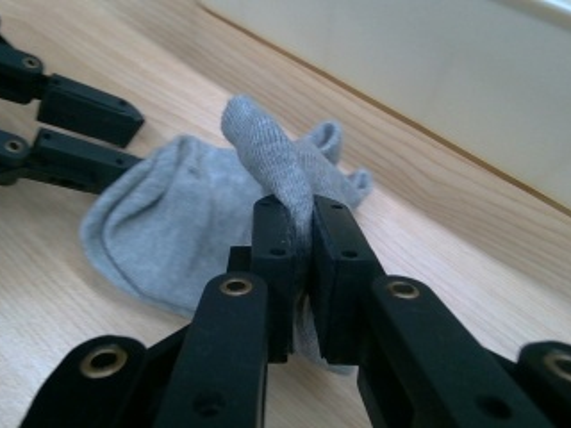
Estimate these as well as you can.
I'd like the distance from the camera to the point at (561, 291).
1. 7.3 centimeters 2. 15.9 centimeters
2
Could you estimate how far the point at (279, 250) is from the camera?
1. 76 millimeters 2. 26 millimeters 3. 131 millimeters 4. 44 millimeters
1
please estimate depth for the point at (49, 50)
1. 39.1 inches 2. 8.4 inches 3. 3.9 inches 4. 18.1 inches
2
